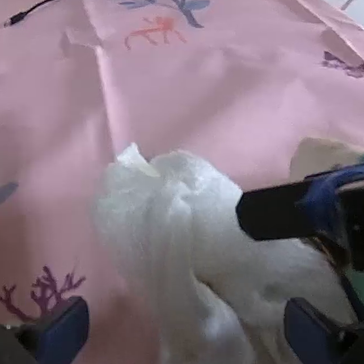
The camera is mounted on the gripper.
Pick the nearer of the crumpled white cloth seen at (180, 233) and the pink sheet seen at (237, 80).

The crumpled white cloth.

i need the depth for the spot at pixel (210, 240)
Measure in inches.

6 in.

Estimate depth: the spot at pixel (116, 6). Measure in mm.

443 mm.

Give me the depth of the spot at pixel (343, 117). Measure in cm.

31 cm.

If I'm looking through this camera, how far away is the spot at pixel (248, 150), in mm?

270 mm.

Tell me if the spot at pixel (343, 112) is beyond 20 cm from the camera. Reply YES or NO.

YES.

